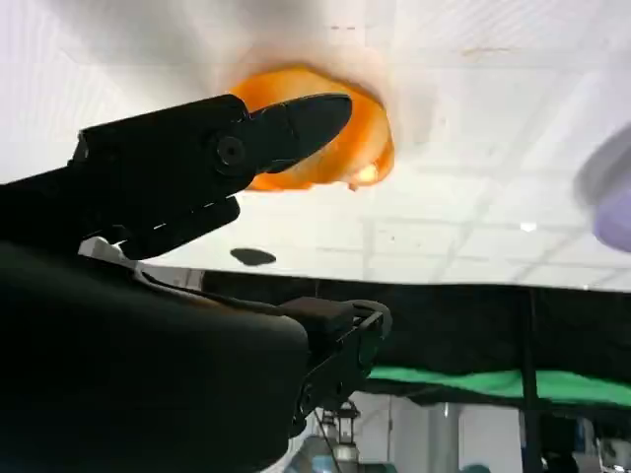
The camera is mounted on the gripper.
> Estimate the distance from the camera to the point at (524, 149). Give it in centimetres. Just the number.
22.6
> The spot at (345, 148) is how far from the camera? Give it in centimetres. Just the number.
19.7
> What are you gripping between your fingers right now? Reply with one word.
Nothing
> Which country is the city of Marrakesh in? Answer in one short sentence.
Marrakesh is in Morocco.
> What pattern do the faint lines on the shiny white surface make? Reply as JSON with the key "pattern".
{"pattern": "grid"}
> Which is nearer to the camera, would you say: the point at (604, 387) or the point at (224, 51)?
point at (224, 51)
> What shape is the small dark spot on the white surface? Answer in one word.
Oval
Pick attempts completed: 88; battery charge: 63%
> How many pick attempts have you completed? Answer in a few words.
88 pick attempts
